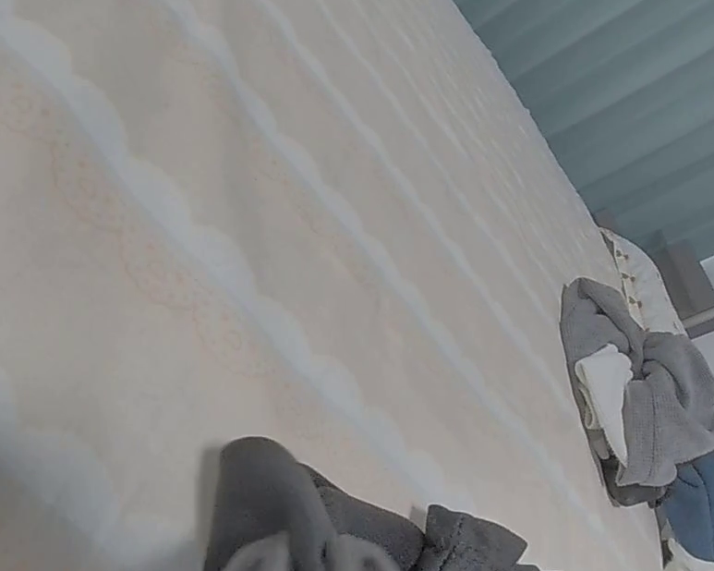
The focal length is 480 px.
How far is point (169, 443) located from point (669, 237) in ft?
6.19

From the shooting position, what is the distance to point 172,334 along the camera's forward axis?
117mm

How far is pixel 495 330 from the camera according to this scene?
0.988 feet

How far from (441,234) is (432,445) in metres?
0.14

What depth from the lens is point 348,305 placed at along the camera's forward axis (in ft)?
0.60

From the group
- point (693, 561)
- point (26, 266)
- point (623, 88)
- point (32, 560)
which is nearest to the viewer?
point (32, 560)

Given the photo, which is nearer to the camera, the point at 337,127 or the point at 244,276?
the point at 244,276

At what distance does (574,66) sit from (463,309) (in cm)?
134.2

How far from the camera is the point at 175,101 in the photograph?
0.15m

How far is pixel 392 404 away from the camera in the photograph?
0.18 meters

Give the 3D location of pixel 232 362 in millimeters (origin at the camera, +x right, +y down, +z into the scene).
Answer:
(-35, 22, 130)

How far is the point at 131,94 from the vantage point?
0.14 meters

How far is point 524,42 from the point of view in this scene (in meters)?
1.28

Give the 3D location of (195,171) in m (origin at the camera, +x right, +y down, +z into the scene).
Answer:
(-0.051, -0.037, 0.146)

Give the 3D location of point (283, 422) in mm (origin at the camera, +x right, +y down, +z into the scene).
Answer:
(-21, 40, 135)

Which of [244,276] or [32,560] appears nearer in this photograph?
[32,560]

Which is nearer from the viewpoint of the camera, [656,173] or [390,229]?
[390,229]

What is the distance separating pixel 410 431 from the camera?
0.605ft

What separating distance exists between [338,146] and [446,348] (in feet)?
0.37

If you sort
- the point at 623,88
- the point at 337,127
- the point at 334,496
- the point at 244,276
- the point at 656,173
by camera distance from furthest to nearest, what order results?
the point at 656,173 → the point at 623,88 → the point at 337,127 → the point at 244,276 → the point at 334,496

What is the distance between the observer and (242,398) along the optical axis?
0.417 feet

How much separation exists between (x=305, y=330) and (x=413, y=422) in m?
0.06

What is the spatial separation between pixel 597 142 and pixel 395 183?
1.43 meters
